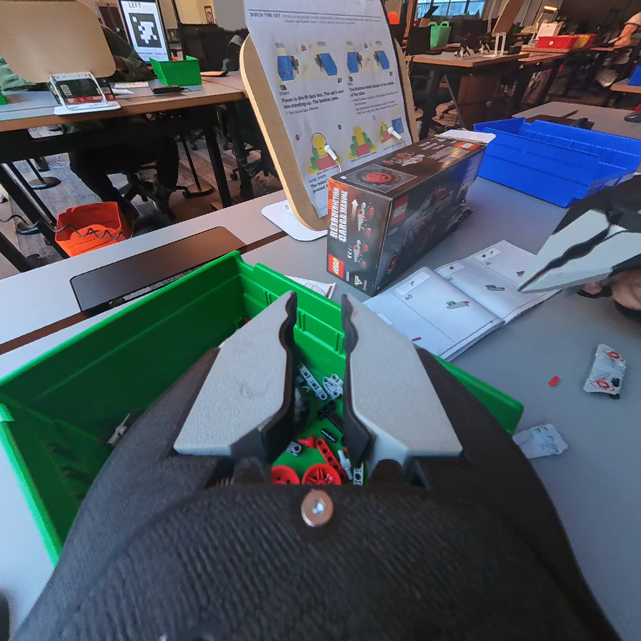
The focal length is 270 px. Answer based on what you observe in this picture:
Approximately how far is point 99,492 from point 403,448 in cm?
6.6

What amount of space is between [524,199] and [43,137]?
1752 millimetres

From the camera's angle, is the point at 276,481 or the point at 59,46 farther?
the point at 59,46

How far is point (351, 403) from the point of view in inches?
2.94

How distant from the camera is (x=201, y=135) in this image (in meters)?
3.16

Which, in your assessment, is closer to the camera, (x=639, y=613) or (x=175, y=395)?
(x=175, y=395)

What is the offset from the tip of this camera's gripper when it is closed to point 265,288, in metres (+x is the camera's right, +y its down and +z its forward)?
(-0.058, -0.018, 0.129)

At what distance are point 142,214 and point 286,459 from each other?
2.47 metres

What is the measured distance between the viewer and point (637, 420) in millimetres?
265

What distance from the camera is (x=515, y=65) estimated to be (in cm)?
291.8

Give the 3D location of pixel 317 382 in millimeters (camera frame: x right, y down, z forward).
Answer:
(-3, 65, 282)

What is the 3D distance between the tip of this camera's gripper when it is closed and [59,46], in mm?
1622

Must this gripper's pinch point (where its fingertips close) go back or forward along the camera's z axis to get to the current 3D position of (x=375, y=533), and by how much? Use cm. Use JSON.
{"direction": "back", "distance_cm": 10.6}

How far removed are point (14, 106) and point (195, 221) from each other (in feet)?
4.42

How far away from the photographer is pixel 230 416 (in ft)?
0.23

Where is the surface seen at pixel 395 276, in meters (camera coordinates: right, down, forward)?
(0.113, -0.067, 0.408)

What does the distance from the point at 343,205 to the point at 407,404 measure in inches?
12.03

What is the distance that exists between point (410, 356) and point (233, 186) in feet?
9.06

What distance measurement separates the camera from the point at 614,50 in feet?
13.49

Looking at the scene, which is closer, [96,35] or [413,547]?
[413,547]

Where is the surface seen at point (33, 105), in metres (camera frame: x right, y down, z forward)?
(-1.183, -0.887, 1.109)

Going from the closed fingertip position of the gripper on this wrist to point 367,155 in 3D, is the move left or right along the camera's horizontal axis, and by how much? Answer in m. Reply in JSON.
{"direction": "right", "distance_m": 0.077}

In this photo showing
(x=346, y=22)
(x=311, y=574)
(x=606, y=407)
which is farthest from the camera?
(x=346, y=22)

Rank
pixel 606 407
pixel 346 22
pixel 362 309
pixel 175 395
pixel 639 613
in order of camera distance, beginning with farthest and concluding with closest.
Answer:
pixel 346 22 → pixel 606 407 → pixel 639 613 → pixel 362 309 → pixel 175 395

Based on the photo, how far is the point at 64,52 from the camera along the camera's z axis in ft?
3.32

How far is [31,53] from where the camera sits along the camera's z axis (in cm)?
97.6

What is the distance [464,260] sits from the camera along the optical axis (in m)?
0.45
